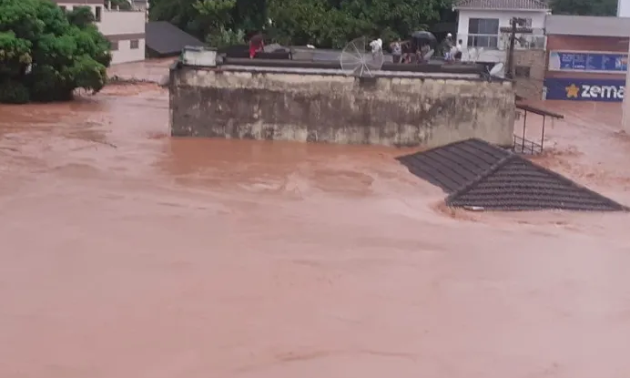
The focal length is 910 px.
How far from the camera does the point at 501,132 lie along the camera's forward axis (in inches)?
825

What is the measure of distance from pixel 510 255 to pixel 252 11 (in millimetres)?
39386

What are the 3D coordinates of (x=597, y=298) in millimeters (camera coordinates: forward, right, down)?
(10394, 3213, 1242)

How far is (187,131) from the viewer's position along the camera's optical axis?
20.9 m

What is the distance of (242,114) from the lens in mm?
20888

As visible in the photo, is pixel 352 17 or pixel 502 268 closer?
pixel 502 268

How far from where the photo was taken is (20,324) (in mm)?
8786

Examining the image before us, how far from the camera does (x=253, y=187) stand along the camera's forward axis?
16.0m

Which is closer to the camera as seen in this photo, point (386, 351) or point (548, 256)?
point (386, 351)

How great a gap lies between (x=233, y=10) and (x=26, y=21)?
2373 centimetres

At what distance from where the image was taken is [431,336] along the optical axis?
29.5 ft

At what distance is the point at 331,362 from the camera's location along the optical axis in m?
8.20

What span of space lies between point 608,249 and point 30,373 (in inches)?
320

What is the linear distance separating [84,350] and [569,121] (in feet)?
77.0

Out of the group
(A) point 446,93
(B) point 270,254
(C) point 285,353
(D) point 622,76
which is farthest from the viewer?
(D) point 622,76

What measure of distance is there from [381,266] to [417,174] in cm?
675

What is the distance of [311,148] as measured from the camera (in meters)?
20.5

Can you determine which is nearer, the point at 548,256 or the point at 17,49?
the point at 548,256

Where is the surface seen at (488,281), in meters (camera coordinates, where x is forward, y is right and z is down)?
(10.86, 2.06, 1.10)

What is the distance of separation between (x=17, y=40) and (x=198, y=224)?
15.6 meters

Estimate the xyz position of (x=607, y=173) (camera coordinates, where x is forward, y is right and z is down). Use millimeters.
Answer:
(18905, 6051, -320)

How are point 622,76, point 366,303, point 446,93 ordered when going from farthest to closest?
point 622,76 > point 446,93 > point 366,303

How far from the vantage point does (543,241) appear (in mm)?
12815
